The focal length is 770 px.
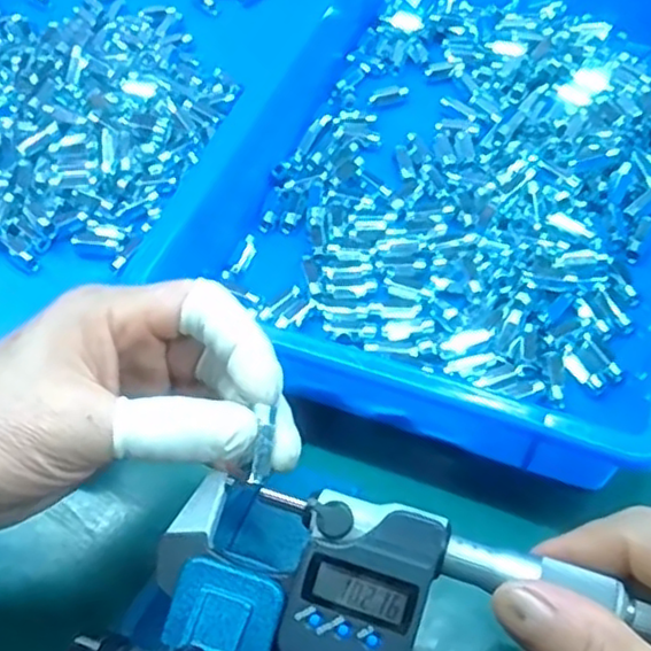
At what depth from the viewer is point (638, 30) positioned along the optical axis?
0.51 meters

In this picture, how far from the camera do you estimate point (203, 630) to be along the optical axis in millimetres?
241

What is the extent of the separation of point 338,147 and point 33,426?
0.29m

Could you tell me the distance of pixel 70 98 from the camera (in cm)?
48.7

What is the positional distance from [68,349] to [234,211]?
0.580 ft

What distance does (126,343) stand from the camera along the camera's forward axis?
0.27 m

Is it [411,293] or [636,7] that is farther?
[636,7]

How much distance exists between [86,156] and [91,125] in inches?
0.99

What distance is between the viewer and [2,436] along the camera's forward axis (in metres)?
0.24

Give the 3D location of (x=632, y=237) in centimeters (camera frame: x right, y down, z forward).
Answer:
(16.9, -4.9, 42.7)

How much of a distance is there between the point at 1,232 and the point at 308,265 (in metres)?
0.18

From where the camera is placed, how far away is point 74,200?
448 millimetres

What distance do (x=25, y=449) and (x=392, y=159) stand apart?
30.0 centimetres

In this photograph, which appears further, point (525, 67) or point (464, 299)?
point (525, 67)

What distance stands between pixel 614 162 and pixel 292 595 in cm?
31.9

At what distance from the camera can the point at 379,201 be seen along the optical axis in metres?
0.45

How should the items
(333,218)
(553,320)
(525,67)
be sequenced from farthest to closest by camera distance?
(525,67)
(333,218)
(553,320)

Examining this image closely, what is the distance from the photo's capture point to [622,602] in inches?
9.19

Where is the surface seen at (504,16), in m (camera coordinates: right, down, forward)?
(0.122, -0.210, 0.532)

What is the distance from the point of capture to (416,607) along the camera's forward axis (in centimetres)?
23.5

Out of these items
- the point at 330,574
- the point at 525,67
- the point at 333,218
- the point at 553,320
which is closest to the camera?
the point at 330,574

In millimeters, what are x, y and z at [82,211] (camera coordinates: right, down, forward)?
(-142, -66, 447)

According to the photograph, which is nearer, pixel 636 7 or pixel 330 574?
pixel 330 574
